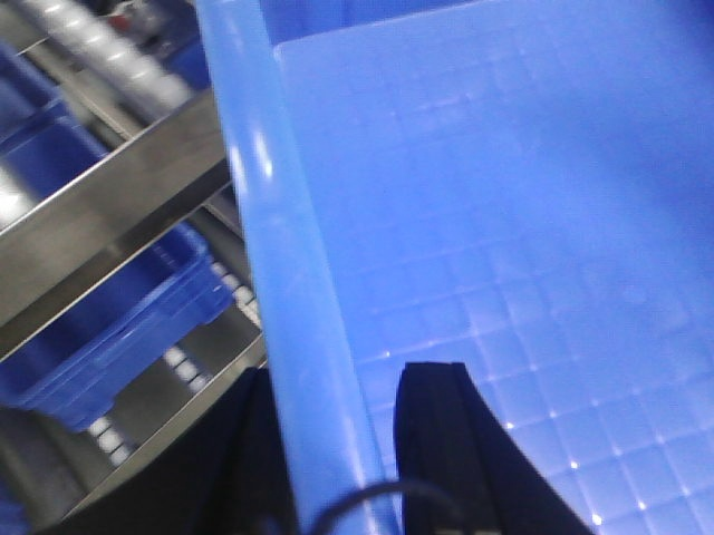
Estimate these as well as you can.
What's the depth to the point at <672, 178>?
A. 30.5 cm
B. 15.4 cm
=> A.
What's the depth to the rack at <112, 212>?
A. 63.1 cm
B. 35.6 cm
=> B.
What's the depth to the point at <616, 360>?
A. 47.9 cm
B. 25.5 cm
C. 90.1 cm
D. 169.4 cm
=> B.
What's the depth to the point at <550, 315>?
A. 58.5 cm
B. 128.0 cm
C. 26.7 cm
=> C.
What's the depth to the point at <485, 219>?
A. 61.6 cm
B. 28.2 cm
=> B.
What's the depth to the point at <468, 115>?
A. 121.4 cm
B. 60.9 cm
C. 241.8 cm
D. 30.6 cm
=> D.
